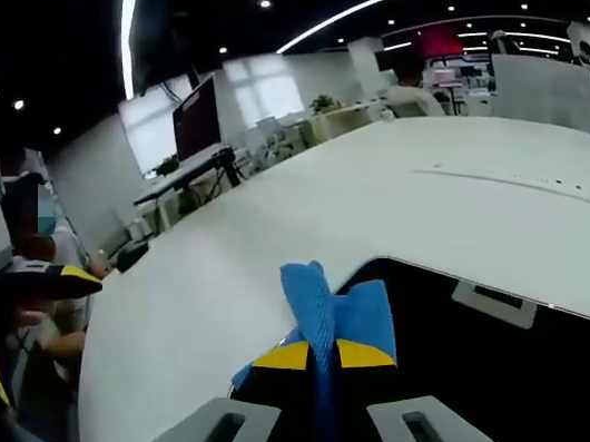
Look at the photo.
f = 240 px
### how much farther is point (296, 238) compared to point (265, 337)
Approximately 4.3 inches.

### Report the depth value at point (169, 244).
Approximately 16.3 inches.

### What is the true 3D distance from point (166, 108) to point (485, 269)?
Approximately 184.6 inches.

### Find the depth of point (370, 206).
Approximately 10.4 inches.

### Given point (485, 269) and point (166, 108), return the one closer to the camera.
Point (485, 269).

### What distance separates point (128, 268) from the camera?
Approximately 15.6 inches.

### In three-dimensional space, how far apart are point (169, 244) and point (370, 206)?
Approximately 14.7 inches.

